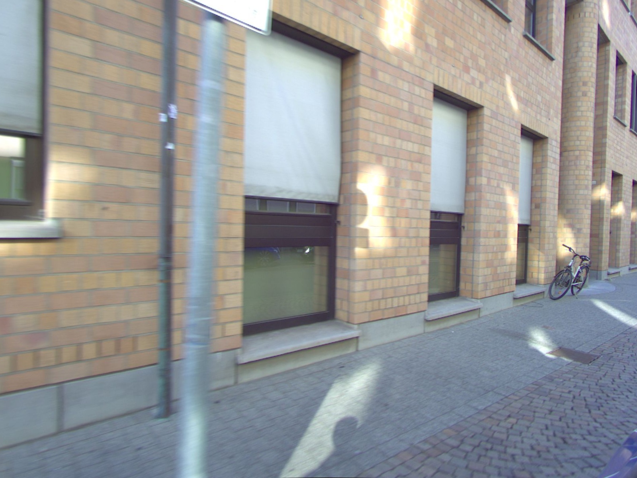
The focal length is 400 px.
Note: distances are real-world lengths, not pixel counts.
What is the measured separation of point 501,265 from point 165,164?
6.12m

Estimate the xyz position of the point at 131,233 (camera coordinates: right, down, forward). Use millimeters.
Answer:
(-1459, -41, 3121)

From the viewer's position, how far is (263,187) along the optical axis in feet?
13.7

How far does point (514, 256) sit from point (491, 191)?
9.32 feet

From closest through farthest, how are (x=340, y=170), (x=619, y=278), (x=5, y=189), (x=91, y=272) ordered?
1. (x=91, y=272)
2. (x=5, y=189)
3. (x=340, y=170)
4. (x=619, y=278)

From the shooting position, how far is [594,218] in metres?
12.3

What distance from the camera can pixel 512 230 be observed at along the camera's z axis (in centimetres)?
736

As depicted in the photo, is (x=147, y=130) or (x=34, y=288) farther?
(x=147, y=130)

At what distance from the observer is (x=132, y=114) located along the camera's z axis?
3.11m

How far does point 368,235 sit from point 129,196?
8.86 feet

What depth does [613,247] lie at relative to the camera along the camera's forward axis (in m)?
13.8

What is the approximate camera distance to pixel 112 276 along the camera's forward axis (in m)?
3.04

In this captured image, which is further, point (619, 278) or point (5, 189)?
point (619, 278)

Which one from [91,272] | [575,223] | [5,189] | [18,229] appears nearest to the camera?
[18,229]

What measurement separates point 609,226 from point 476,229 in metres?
8.57

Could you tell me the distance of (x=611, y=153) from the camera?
1216 cm

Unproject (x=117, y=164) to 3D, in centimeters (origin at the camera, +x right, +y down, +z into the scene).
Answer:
(-152, -54, 304)

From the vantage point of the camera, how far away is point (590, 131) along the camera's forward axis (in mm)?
10235

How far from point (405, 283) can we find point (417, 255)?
43 cm

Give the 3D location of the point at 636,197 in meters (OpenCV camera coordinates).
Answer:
(12.81, -1.60, 15.54)

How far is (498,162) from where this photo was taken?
22.6 feet

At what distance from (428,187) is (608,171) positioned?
9.95 metres

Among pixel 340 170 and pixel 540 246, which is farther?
pixel 540 246
